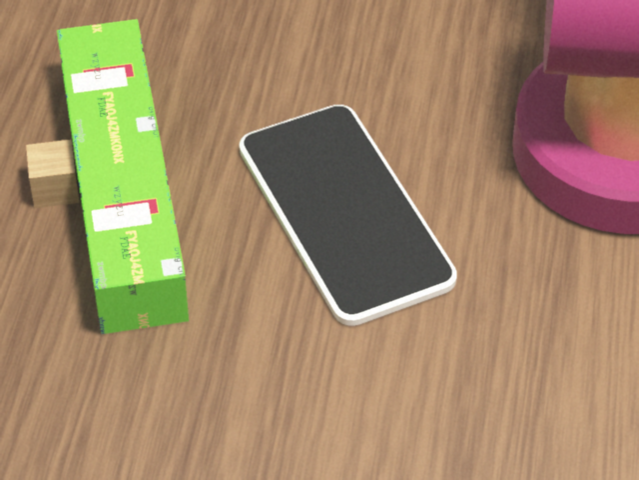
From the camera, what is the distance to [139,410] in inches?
38.61

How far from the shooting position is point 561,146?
3.449ft

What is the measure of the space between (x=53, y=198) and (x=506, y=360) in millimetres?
269

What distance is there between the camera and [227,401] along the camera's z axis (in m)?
0.98

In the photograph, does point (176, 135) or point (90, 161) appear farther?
point (176, 135)

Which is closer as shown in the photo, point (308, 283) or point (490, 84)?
point (308, 283)

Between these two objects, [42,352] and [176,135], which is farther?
[176,135]

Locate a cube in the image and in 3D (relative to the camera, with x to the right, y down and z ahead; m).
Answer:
(52, 173), at (-0.147, -0.037, 1.052)

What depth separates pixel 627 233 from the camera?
3.449 feet

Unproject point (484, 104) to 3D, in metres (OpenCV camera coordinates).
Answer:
(0.097, -0.079, 1.120)

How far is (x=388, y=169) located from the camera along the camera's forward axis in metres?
1.08

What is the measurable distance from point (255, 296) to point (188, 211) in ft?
0.24

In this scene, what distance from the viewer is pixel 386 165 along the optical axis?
1079 millimetres

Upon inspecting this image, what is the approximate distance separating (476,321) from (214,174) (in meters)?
0.18

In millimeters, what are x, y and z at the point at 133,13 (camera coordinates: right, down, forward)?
(-114, -139, 1171)

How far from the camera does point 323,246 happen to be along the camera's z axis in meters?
1.04

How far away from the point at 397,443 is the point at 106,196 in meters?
0.21

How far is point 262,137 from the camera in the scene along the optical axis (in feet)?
3.58
